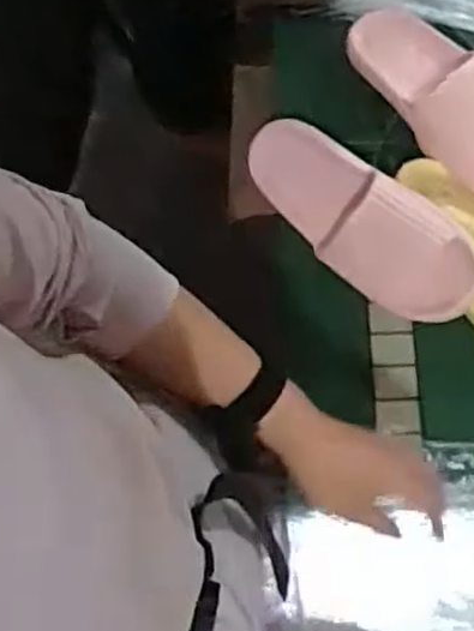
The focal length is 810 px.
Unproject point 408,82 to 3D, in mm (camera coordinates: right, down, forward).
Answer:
(169, -230, 767)

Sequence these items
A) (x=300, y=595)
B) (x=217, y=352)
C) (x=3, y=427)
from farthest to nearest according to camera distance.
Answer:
(x=300, y=595) → (x=217, y=352) → (x=3, y=427)

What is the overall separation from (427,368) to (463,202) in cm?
15.7

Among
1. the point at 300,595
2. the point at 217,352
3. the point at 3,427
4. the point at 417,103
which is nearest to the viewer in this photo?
the point at 3,427

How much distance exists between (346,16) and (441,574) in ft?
1.829

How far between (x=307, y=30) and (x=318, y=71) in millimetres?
49

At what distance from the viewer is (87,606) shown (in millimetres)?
340

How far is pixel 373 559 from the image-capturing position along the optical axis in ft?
2.168

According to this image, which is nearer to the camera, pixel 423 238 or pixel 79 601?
pixel 79 601

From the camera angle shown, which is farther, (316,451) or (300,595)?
(300,595)

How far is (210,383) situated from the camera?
0.534m

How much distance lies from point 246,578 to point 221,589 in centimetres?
2.9

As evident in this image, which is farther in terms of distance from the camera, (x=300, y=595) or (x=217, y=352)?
(x=300, y=595)

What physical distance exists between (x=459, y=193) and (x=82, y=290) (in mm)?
407

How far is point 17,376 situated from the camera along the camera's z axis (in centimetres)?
30.6

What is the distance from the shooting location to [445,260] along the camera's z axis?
683mm

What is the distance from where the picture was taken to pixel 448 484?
70.0cm

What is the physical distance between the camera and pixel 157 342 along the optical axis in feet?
1.702

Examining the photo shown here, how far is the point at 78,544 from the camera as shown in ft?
1.112

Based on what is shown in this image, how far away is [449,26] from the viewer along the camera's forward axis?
0.824 metres

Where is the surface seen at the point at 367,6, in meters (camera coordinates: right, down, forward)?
(0.139, -0.331, 0.830)

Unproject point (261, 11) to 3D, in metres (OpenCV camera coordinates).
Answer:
(0.025, -0.331, 0.851)

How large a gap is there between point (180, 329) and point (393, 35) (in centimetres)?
43.7
